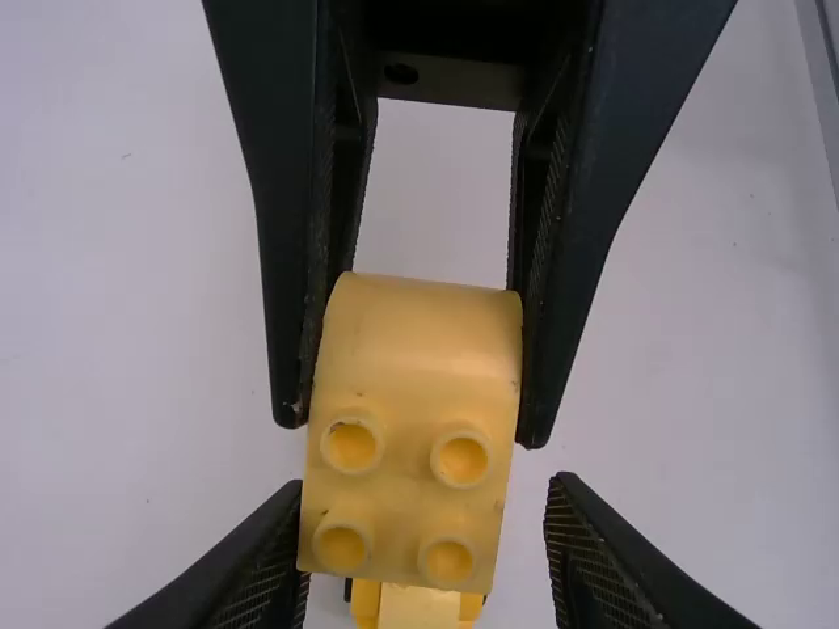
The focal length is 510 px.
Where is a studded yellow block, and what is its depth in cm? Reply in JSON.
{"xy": [417, 395], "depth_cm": 7.6}
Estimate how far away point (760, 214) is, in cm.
34.2
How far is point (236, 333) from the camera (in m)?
0.268
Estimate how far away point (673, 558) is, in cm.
25.8
